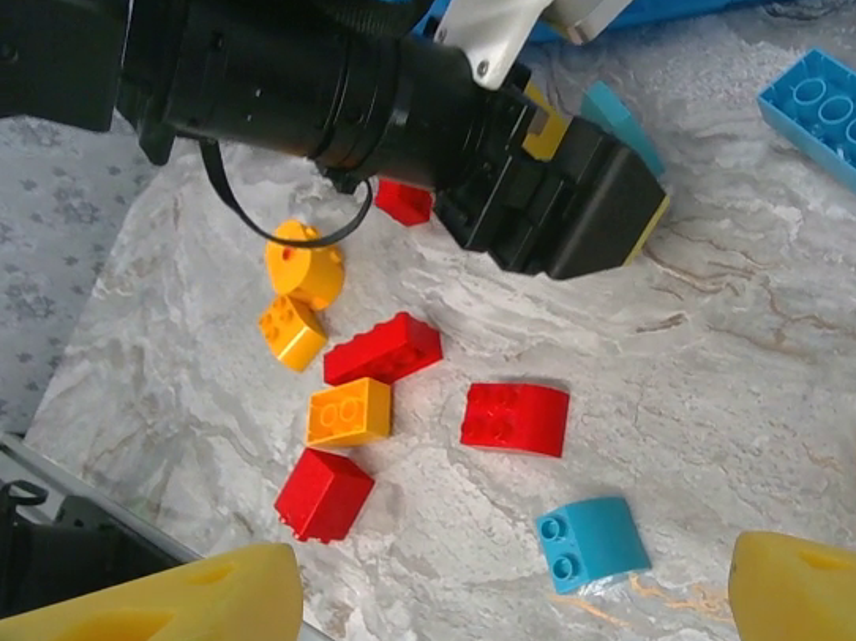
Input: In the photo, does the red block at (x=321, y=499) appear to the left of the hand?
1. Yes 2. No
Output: 1. Yes
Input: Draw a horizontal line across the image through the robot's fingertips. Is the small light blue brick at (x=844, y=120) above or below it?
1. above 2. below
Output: 1. above
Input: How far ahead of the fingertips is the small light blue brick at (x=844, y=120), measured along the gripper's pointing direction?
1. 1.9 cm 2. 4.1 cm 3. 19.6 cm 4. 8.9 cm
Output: 3. 19.6 cm
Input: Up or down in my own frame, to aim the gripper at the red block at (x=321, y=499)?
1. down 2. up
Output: 1. down
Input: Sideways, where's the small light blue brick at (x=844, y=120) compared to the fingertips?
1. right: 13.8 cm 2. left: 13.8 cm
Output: 1. right: 13.8 cm
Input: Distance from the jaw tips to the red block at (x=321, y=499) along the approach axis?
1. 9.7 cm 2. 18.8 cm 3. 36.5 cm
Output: 2. 18.8 cm
